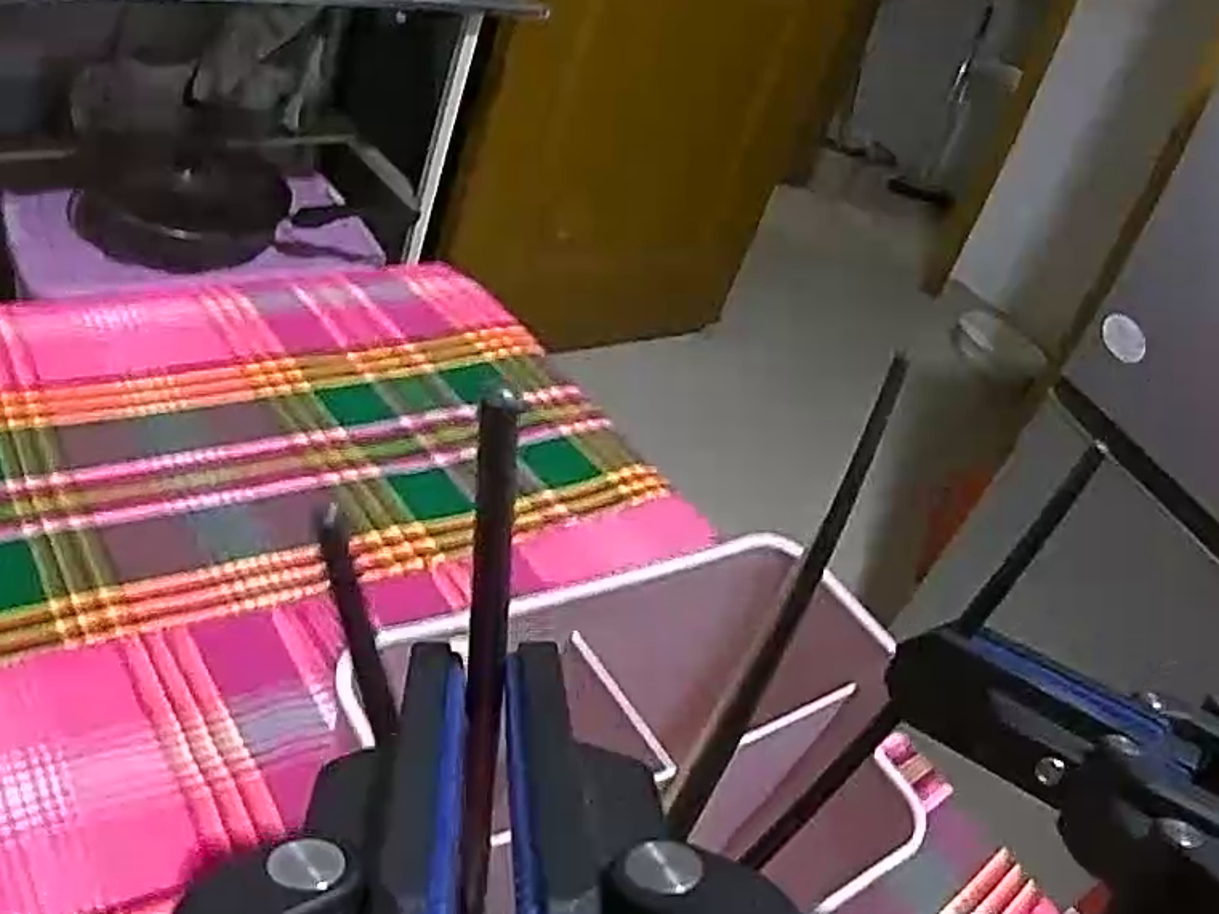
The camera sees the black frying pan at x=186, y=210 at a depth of 126.7 centimeters.
